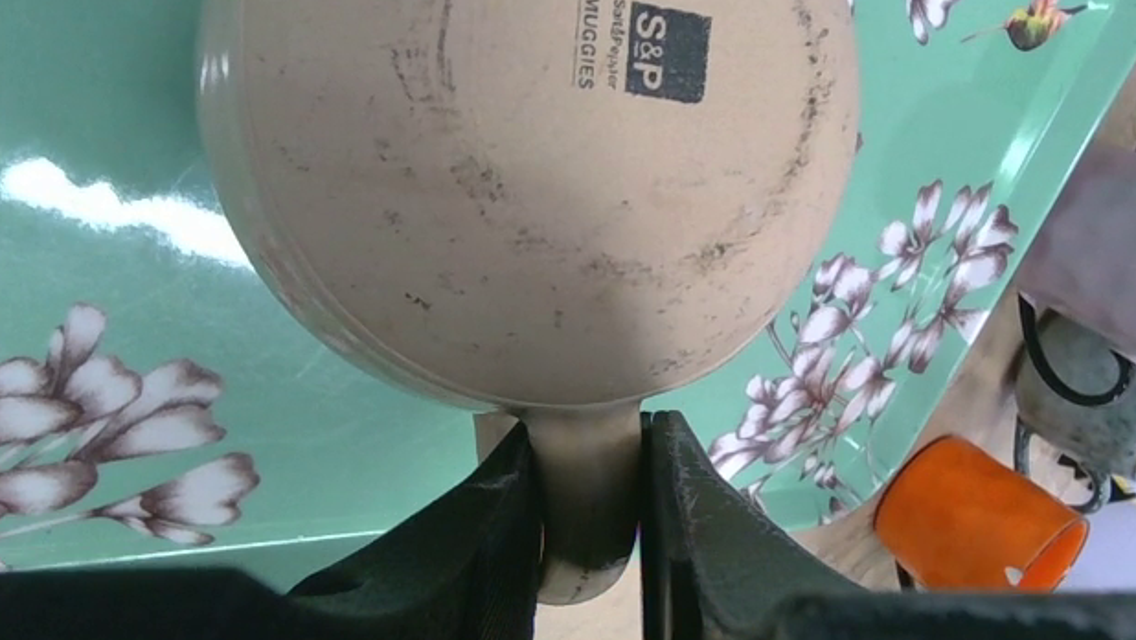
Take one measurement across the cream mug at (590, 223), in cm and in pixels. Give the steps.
Physical span: about 8.5 cm
Endpoints: (232, 223), (829, 223)
Span in the image = 829 - 232 = 597 px
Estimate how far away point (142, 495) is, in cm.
18.8
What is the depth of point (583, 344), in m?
0.108
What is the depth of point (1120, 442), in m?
0.429
